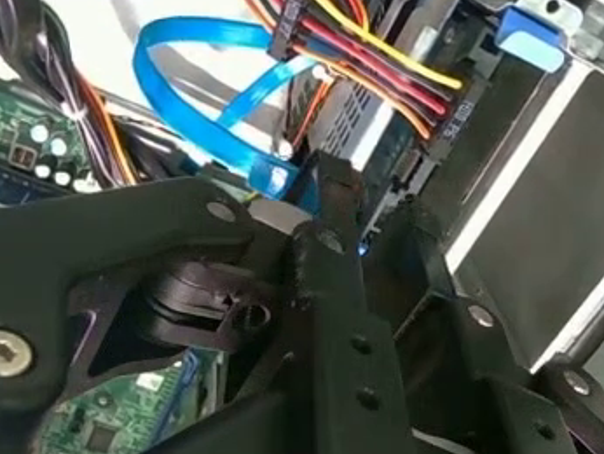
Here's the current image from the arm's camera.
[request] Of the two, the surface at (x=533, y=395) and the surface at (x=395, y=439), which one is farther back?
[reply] the surface at (x=533, y=395)
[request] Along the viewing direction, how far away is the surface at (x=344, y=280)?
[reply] 0.107 meters
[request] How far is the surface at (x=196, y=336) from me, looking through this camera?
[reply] 0.106 meters
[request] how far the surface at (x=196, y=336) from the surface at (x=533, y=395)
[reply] 0.051 meters
